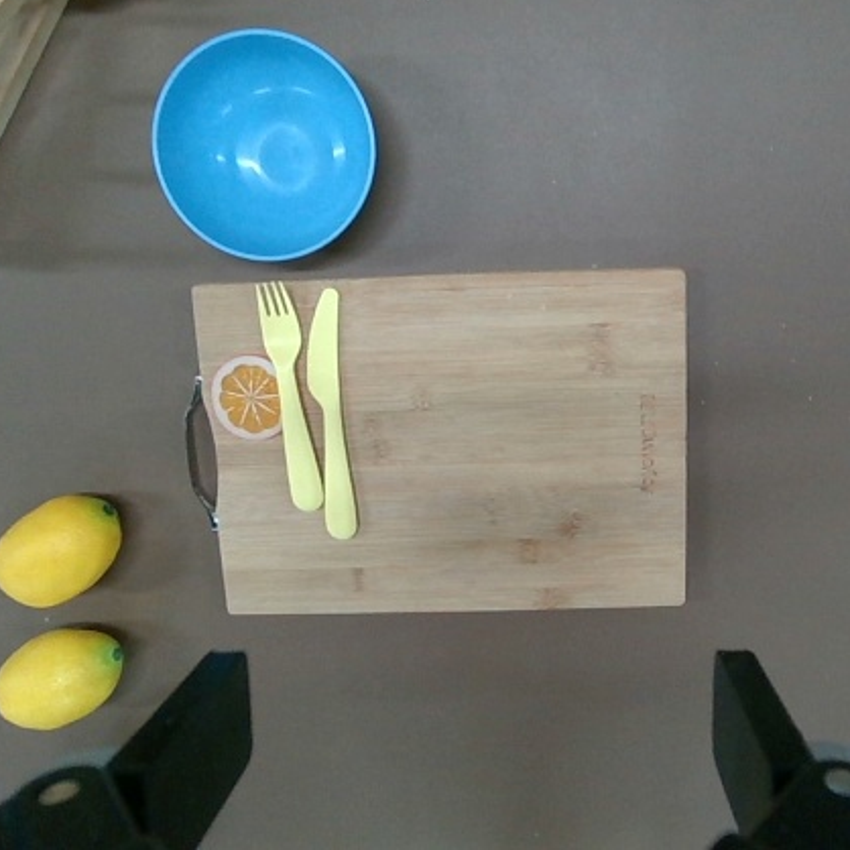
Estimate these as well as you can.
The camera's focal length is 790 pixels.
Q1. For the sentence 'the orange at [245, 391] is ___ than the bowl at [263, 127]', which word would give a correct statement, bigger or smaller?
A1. smaller

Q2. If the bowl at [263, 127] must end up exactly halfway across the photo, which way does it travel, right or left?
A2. right

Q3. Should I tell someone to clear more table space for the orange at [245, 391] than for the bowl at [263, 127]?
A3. no

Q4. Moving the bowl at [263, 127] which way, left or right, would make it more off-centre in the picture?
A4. left

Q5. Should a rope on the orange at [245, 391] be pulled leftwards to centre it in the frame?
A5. no

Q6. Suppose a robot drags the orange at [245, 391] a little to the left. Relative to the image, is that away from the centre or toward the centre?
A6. away from the centre

